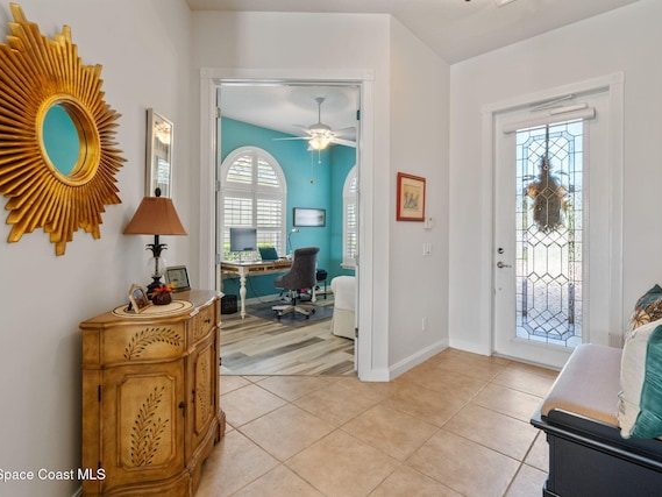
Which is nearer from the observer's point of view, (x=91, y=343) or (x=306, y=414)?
(x=91, y=343)

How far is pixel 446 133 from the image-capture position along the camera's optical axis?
3704 mm

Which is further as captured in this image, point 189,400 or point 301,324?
point 301,324

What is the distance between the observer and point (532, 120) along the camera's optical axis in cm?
324

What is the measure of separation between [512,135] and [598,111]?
0.66 meters

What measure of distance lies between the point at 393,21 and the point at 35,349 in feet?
10.8

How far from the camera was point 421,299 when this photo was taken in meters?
3.36

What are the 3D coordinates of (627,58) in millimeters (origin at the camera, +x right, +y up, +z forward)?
(2342, 1500, 2775)

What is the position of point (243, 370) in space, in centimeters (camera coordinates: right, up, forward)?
(-80, -111, 308)

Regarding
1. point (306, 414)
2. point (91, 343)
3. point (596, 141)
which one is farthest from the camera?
point (596, 141)

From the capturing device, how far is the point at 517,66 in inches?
131

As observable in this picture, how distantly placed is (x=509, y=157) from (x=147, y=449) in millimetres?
3683

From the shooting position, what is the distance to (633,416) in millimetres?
1125

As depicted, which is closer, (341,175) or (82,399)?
(82,399)

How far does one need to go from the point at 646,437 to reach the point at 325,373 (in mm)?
2288

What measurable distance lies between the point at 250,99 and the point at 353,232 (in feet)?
11.3

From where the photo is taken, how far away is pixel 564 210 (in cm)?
313

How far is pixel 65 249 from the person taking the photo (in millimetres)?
1443

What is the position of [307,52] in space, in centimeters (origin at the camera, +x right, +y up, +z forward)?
(-20, 161, 279)

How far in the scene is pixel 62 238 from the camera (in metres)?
1.41

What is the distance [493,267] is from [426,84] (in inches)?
76.7

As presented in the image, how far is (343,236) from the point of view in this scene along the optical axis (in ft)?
24.2

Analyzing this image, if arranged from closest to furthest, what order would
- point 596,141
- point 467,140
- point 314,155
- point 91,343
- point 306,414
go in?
point 91,343, point 306,414, point 596,141, point 467,140, point 314,155
